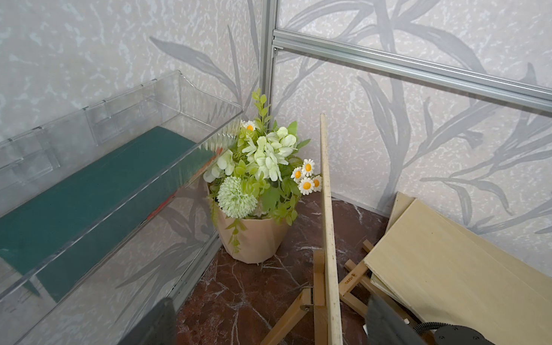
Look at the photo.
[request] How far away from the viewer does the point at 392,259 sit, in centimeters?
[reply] 53.1 cm
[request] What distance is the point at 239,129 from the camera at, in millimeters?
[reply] 389 mm
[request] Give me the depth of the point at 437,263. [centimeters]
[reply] 55.9 cm
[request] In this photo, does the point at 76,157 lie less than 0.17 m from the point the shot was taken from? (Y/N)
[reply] N
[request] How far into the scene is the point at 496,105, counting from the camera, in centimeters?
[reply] 52.0 cm
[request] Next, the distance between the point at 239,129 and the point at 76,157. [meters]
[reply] 0.209 m
